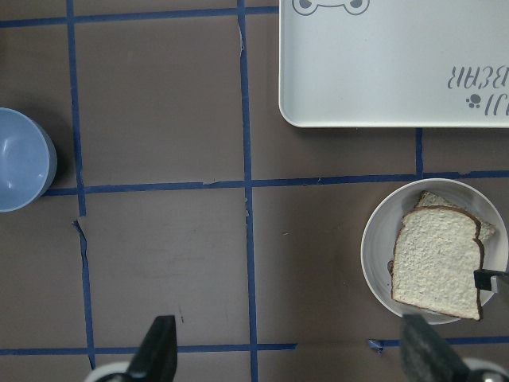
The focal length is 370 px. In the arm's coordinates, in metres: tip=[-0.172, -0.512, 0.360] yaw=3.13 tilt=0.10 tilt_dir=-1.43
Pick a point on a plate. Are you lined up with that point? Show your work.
Plate: at (382, 228)
Spot straight below the gripper: (271, 229)
Offset right in the picture ≈ 0.155 m
Offset up in the picture ≈ -0.001 m
Picture right, in the arm's axes = (cos(yaw), sin(yaw)) = (cos(3.13), sin(3.13)) = (-1.000, 0.012)
Picture up, in the arm's axes = (-sin(yaw), cos(yaw)) = (-0.012, -1.000)
Move = offset right × picture right + offset up × picture up = 0.155 × (-1.000, 0.012) + (-0.001) × (-0.012, -1.000) = (-0.155, 0.003) m
New position = tip + move = (-0.172, -0.512) + (-0.155, 0.003) = (-0.327, -0.509) m
Length of the move = √((-0.155)² + 0.003²) = 0.155 m
Lined up (within 0.02 m)? 0.155 ≥ 0.02, so no
